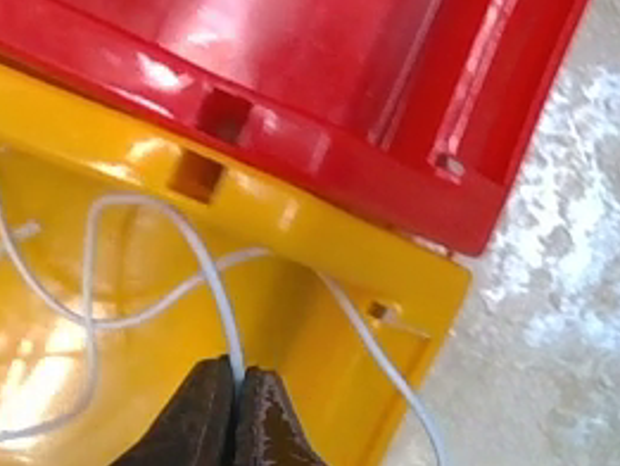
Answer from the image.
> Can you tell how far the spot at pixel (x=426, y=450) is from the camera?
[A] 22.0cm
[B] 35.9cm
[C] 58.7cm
[A]
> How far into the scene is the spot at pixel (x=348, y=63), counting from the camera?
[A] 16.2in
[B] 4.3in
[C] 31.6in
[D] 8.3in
[D]
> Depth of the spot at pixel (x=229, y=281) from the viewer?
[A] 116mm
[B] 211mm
[B]
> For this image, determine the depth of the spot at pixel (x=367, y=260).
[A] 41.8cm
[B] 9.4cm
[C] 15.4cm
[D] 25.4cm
[C]
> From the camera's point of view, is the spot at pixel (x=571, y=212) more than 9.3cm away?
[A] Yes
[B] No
[A]
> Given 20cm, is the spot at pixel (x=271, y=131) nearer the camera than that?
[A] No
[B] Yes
[B]
